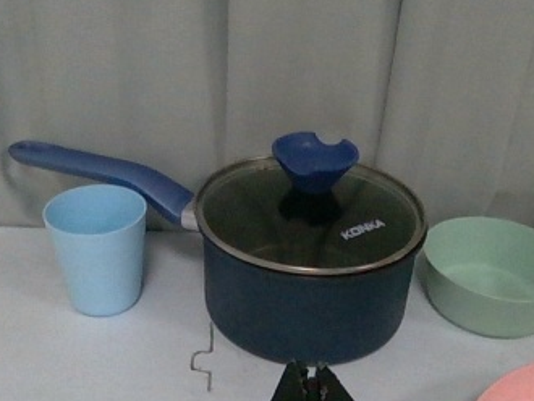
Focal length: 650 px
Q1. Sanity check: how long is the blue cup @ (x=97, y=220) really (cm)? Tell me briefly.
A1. The length of the blue cup @ (x=97, y=220) is about 10.2 centimeters.

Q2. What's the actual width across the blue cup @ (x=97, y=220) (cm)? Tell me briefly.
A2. The blue cup @ (x=97, y=220) measures 6.4 centimeters across.

